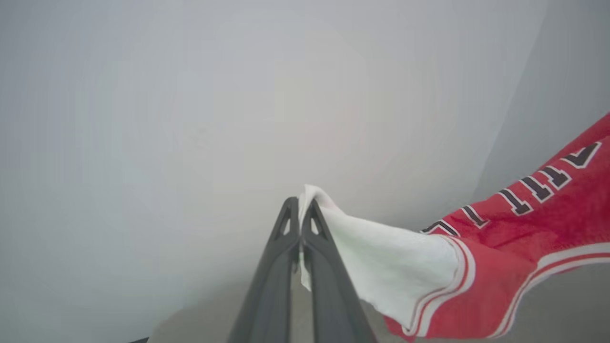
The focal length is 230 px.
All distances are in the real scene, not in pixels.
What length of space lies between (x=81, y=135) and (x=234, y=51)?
11.07 inches

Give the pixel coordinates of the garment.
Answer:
(501, 257)

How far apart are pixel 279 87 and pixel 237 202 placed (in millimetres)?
256

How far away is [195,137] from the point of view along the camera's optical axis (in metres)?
0.398

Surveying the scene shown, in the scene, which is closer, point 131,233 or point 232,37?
point 232,37

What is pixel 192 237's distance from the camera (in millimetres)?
521

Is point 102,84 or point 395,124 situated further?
point 395,124

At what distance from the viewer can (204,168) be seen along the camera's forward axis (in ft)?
1.427

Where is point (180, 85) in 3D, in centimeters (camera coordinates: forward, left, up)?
(34.9, 18.7, 11.8)

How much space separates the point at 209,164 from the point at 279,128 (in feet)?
0.479

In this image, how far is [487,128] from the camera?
548 mm

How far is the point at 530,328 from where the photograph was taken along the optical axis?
39.5 centimetres

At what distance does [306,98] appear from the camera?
40.3 centimetres

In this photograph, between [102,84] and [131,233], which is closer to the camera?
[102,84]

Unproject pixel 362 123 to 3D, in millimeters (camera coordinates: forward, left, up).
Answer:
(456, -113, 79)

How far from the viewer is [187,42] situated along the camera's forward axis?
0.319m

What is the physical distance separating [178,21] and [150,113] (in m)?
0.145

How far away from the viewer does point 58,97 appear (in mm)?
324
